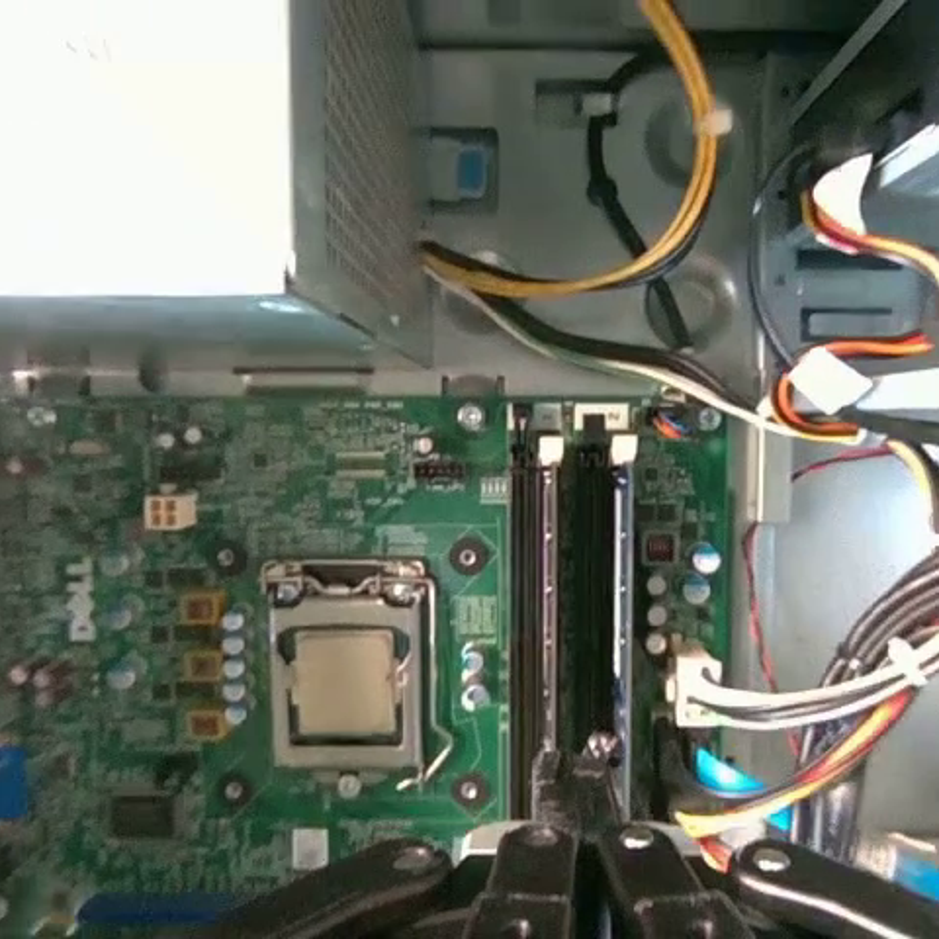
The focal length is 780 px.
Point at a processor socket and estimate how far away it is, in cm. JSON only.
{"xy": [349, 675], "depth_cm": 23.9}
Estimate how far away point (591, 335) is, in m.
0.247
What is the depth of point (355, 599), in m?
0.239
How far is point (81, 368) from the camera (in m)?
0.240
